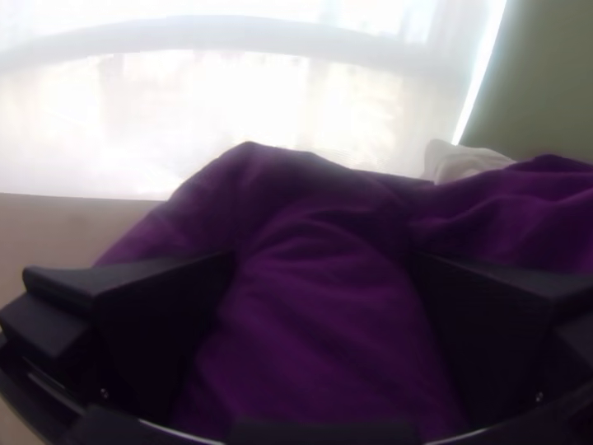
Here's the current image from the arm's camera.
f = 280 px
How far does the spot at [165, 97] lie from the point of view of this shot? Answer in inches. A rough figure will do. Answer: 17 inches
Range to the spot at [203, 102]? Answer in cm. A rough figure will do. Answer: 45 centimetres
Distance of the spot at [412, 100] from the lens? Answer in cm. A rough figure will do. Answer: 48 centimetres
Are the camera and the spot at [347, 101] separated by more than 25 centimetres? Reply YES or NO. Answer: YES
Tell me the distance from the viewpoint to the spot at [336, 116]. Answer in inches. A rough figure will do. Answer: 20 inches
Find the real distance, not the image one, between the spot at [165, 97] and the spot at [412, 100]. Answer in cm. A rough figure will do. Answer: 47 centimetres
